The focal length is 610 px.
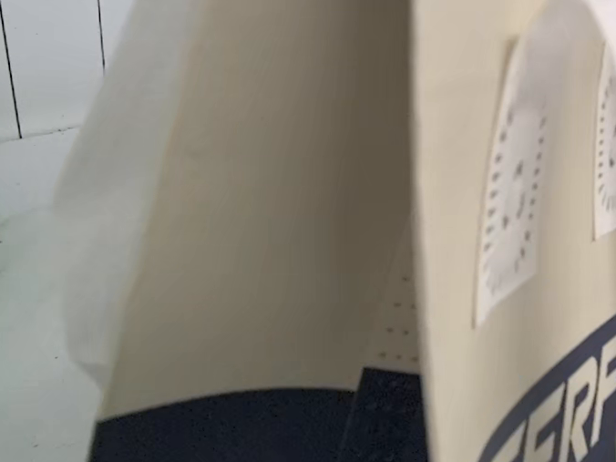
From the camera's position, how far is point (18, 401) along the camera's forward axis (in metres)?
0.338

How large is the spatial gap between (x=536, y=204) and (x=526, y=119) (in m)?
0.014

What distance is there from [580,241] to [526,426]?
3.1 cm

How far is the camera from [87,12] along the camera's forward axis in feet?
1.990

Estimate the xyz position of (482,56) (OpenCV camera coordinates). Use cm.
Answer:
(2.1, -1.9, 7.0)

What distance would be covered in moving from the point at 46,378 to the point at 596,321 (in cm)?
31.0

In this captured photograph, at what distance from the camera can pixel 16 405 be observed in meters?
0.337

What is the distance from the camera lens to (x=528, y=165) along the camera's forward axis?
0.084 metres

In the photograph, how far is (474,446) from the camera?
0.084 meters

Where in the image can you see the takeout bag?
[261, 221]

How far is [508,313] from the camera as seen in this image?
0.087 metres

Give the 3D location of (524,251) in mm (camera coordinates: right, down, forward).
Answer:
(33, 3, 88)

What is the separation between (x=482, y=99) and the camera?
72mm

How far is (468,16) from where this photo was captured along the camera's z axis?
0.066m
